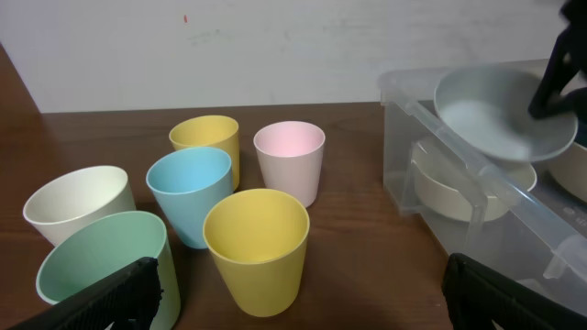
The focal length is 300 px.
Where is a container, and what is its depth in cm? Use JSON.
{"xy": [543, 232], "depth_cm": 13.9}
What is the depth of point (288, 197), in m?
0.233
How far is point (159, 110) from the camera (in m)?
0.594
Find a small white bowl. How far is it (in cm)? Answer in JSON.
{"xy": [441, 197], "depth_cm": 26.3}
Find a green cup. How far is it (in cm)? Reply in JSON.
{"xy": [125, 237], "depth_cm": 23.3}
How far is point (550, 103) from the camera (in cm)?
25.6
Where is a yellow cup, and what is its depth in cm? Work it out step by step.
Pixel: (258, 221)
Endpoints: (240, 192), (291, 303)
Size in the image = √((291 - 240)² + (303 - 192)²) = 122 px
True size ≈ 9.9 cm
Distance = focal length × true size / size in the image = 300 × 9.9 / 122 = 24.3 cm
